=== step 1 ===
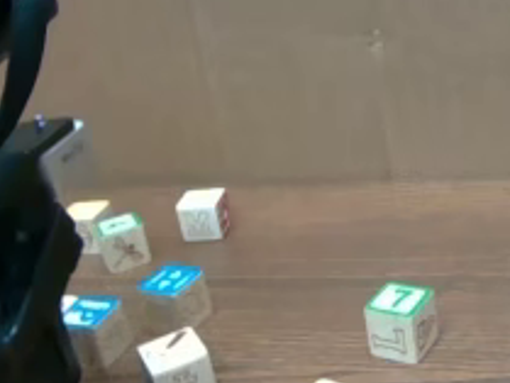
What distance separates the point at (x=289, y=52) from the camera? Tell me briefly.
63.7 centimetres from the camera.
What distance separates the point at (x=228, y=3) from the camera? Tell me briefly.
Close to 63.9 centimetres.
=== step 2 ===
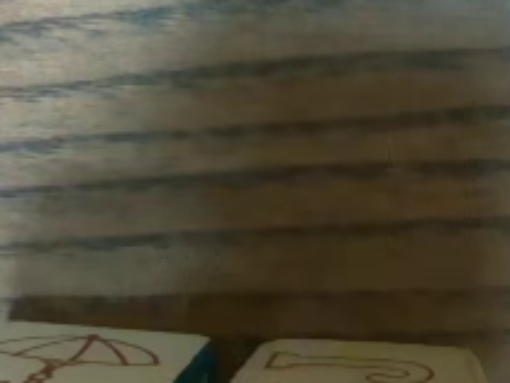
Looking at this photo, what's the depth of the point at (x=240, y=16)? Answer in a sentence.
The depth is 10.4 centimetres.
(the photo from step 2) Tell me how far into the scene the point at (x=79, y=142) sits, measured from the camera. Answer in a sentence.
It's roughly 11.2 centimetres from the lens.
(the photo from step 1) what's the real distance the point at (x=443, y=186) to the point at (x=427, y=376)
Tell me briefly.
About 24.1 centimetres, straight-line.
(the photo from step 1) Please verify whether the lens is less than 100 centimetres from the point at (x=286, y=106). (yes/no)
yes
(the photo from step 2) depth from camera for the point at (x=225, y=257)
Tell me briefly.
Around 10.9 centimetres.
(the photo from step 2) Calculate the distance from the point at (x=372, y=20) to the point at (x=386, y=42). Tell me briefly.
approx 0.3 centimetres
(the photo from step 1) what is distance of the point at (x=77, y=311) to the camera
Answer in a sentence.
It's roughly 47.8 centimetres from the lens.
